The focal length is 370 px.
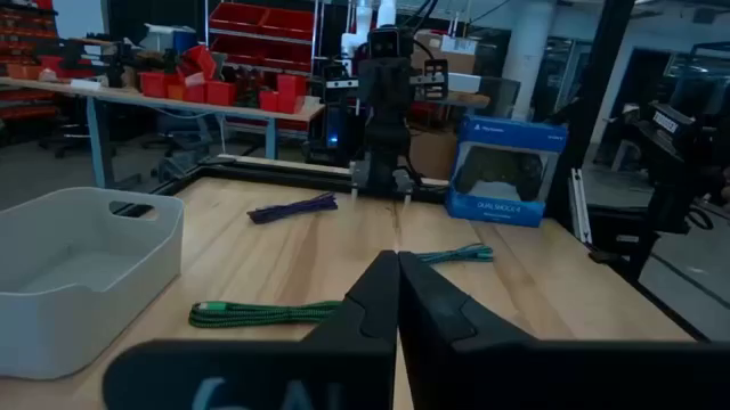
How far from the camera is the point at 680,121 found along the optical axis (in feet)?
2.415

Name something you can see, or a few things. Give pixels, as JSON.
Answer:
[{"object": "green cable", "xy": [262, 311]}]

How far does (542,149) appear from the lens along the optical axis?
2.175 feet

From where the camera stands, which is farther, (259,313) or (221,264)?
(221,264)

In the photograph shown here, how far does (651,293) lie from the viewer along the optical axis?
1.705ft

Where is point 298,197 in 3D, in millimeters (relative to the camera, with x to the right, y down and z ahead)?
(-134, -24, 713)

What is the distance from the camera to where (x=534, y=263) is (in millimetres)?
568

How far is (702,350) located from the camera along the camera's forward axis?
37 millimetres

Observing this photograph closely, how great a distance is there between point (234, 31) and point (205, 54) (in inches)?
92.70

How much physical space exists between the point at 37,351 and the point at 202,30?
5.234 m

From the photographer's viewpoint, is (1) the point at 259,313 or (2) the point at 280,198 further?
(2) the point at 280,198

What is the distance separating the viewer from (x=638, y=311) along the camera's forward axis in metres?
0.472

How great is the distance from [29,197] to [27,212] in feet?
10.584

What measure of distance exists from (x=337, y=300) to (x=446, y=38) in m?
2.697

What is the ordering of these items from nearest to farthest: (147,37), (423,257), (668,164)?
(423,257), (668,164), (147,37)

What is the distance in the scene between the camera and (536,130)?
651 mm

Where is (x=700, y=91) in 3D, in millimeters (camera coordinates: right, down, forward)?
(4083, -1452, 4484)

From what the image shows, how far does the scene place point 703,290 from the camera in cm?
230.4
